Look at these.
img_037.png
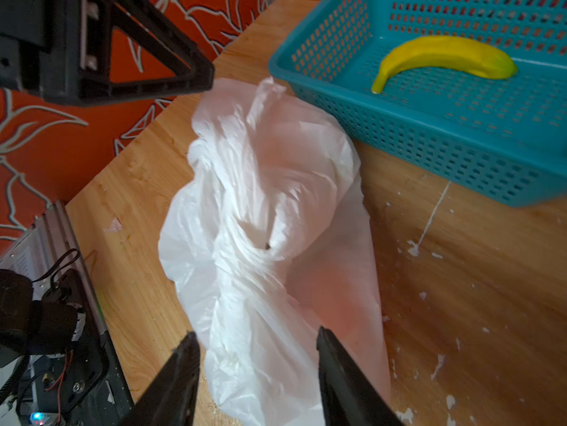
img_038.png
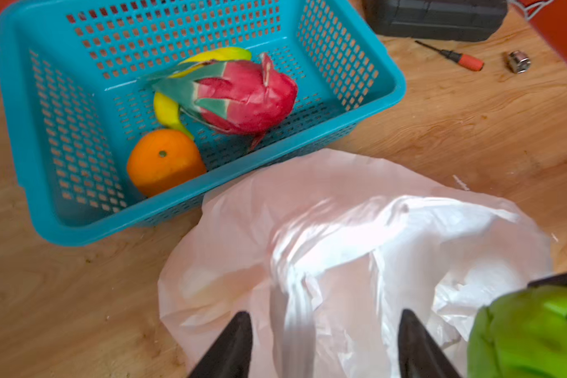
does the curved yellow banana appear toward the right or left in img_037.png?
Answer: right
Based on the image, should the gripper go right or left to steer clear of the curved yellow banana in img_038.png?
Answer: right
